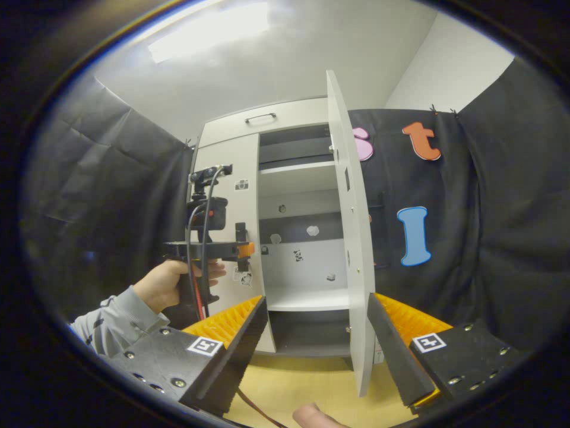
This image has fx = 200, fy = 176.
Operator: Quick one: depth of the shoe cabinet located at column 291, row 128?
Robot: Approximately 22.0 inches.
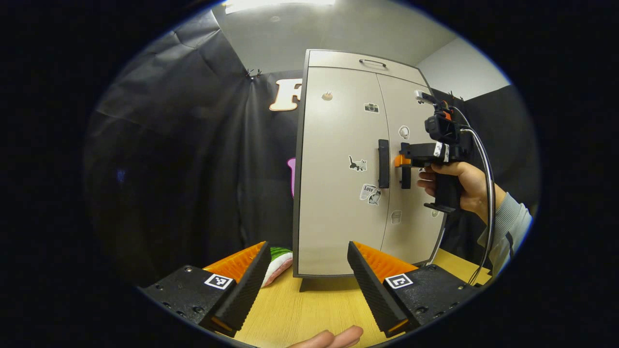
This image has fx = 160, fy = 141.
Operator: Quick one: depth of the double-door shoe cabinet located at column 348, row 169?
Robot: Approximately 15.7 inches.
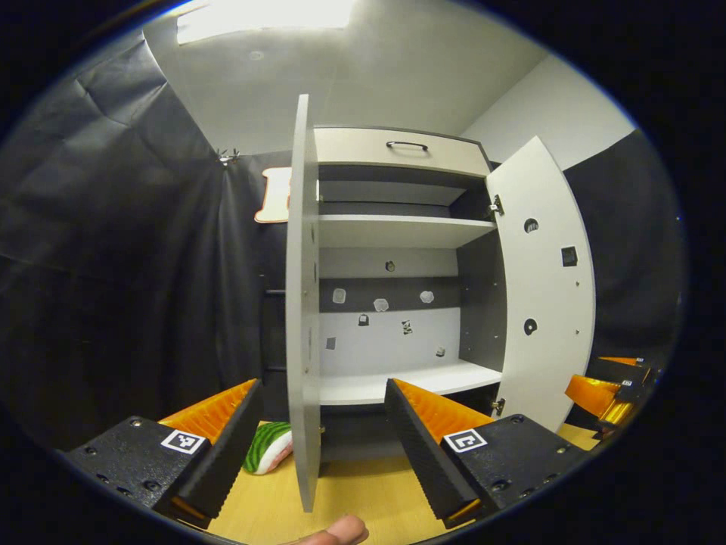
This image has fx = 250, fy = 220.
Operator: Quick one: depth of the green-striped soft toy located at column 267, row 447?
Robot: Approximately 18.5 inches.
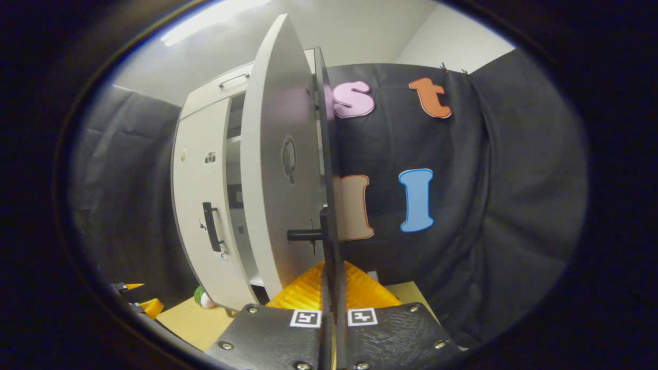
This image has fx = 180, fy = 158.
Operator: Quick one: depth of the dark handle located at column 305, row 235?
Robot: Approximately 4.7 inches.
